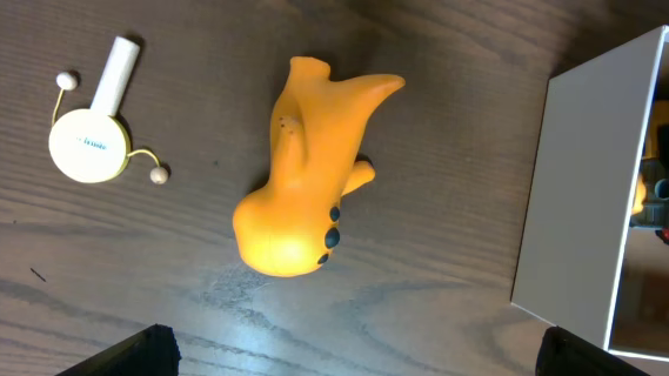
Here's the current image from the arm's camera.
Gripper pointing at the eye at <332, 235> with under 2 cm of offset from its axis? No
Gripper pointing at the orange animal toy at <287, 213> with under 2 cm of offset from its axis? No
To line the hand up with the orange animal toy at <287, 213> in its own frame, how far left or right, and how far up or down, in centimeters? left 3.8, down 2.8
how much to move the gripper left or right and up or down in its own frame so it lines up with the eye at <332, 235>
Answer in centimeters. left 1.2, down 4.4
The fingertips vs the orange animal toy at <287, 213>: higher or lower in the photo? Lower
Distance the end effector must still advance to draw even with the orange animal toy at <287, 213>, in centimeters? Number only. 13.2
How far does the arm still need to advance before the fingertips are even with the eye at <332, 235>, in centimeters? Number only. 13.4
